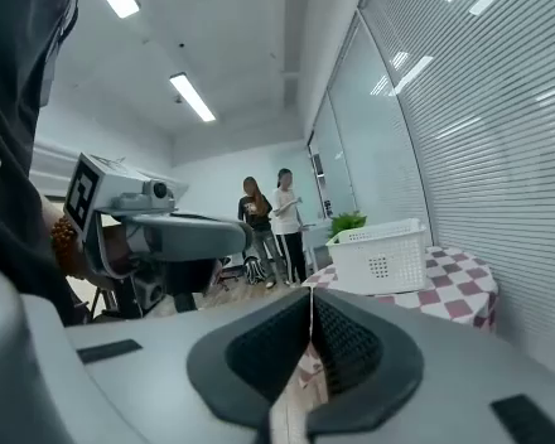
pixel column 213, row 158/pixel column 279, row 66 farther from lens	Pixel column 213, row 158.
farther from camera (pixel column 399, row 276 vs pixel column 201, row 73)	Pixel column 201, row 73.
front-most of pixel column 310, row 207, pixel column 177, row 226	Pixel column 177, row 226.
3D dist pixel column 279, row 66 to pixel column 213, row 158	8 feet.
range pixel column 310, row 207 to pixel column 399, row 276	12 feet.
